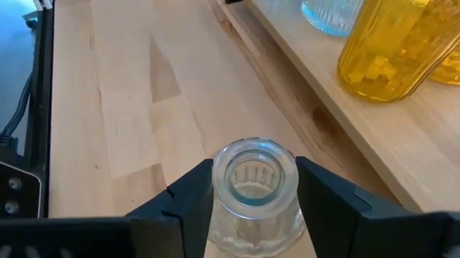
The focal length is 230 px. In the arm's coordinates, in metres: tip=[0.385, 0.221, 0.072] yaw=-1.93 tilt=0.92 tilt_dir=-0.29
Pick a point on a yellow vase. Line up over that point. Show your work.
Yellow vase: at (405, 36)
Going straight down, the gripper lands at: (257, 168)
Error right in the image ≈ 0.089 m
Error up in the image ≈ 0.075 m
Image right, in the arm's axes = (cos(yaw), sin(yaw)) = (cos(-1.93), sin(-1.93)) = (-0.352, -0.936)
Image up, in the arm's axes = (-sin(yaw), cos(yaw)) = (0.936, -0.352)
Move = error right · image right + error up · image up = 0.089 · (-0.352, -0.936) + 0.075 · (0.936, -0.352) = (0.039, -0.110) m
New position = tip + move = (0.385, 0.221) + (0.039, -0.110) = (0.424, 0.111) m
Length of the move = √(0.039² + (-0.110)²) = 0.117 m
Lined up before the move (within 0.02 m)? 0.117 ≥ 0.02, so no
